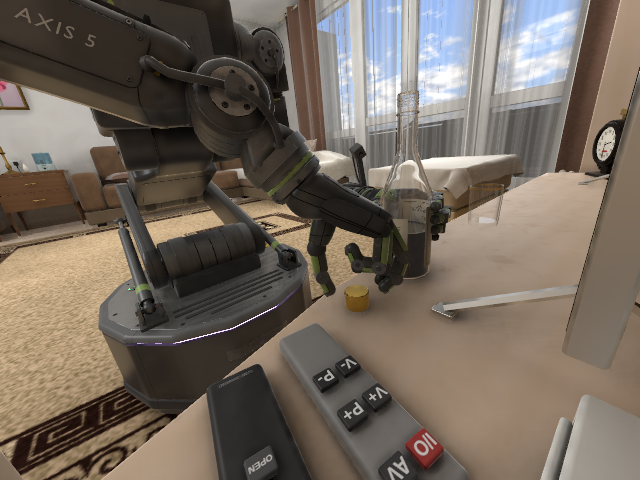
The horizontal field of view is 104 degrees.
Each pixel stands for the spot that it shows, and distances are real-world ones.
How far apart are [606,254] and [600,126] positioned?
4.439ft

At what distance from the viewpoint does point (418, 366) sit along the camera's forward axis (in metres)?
0.225

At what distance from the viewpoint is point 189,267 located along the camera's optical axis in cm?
59.7

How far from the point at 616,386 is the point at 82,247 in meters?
2.766

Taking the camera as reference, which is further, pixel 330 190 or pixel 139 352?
pixel 139 352

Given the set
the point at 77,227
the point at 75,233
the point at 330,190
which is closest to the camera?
the point at 330,190

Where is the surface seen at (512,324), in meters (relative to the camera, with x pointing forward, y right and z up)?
(0.263, 0.201, -0.088)

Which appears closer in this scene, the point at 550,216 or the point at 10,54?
the point at 10,54

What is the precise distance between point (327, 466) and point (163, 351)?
434 millimetres

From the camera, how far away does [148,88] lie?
0.585 feet

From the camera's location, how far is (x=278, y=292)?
1.855 feet

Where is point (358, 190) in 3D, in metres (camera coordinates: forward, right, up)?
(0.501, 0.077, 0.099)

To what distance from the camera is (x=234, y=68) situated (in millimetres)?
191

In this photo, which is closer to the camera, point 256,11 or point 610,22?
point 610,22

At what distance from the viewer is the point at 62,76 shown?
0.163 metres

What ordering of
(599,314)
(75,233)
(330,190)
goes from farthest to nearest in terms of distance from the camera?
(75,233), (330,190), (599,314)

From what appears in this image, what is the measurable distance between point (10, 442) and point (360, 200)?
0.922 metres

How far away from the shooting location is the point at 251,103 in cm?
19.6

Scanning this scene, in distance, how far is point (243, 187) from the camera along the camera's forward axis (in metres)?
3.513

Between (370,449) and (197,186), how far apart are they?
33.77 inches

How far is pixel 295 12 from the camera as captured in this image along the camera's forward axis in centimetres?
359.5

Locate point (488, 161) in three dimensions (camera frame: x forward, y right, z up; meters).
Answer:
(1.534, 1.028, 0.479)
